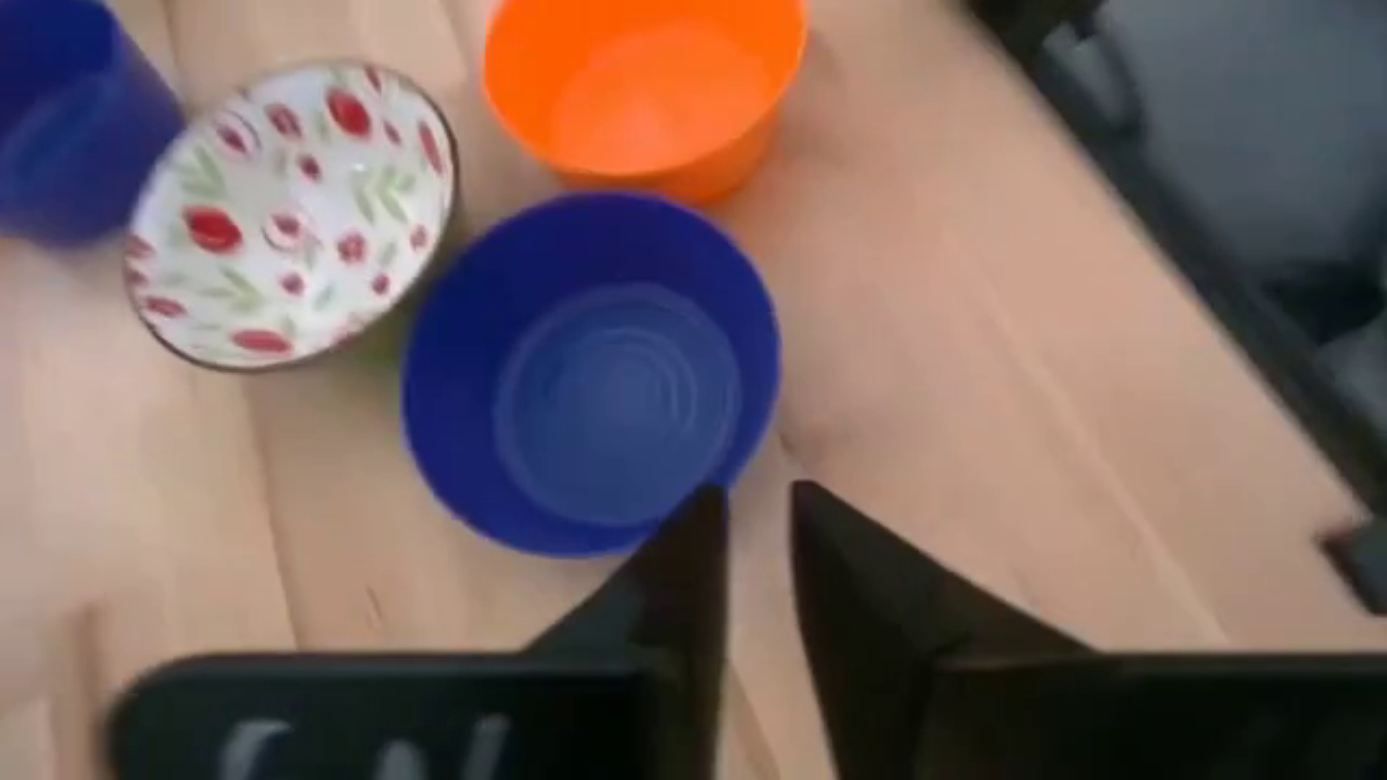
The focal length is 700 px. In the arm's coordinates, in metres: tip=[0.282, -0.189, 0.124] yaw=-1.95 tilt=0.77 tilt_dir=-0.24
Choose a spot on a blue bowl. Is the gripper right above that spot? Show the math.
Blue bowl: at (594, 356)
Where the gripper would land: (785, 615)
Gap right in the picture ≈ -0.065 m
Gap up in the picture ≈ 0.091 m
Picture right, in the arm's axes = (cos(yaw), sin(yaw)) = (cos(-1.95), sin(-1.95)) = (-0.370, -0.929)
Picture up, in the arm's axes = (-sin(yaw), cos(yaw)) = (0.929, -0.370)
Move = gap right × picture right + gap up × picture up = -0.065 × (-0.370, -0.929) + 0.091 × (0.929, -0.370) = (0.109, 0.027) m
Target = tip + move = (0.282, -0.189) + (0.109, 0.027) = (0.391, -0.162) m
Length of the move = √(0.109² + 0.027²) = 0.112 m
Lined up (within 0.02 m)? 0.112 ≥ 0.02, so no
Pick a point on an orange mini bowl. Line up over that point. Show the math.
Orange mini bowl: at (638, 85)
Where the gripper would land: (785, 615)
Gap right in the picture ≈ -0.052 m
Gap up in the picture ≈ 0.218 m
Picture right, in the arm's axes = (cos(yaw), sin(yaw)) = (cos(-1.95), sin(-1.95)) = (-0.370, -0.929)
Picture up, in the arm's axes = (-sin(yaw), cos(yaw)) = (0.929, -0.370)
Move = gap right × picture right + gap up × picture up = -0.052 × (-0.370, -0.929) + 0.218 × (0.929, -0.370) = (0.222, -0.032) m
Target = tip + move = (0.282, -0.189) + (0.222, -0.032) = (0.504, -0.221) m
Length of the move = √(0.222² + (-0.032)²) = 0.224 m
Already lined up (within 0.02 m)? 0.224 ≥ 0.02, so no
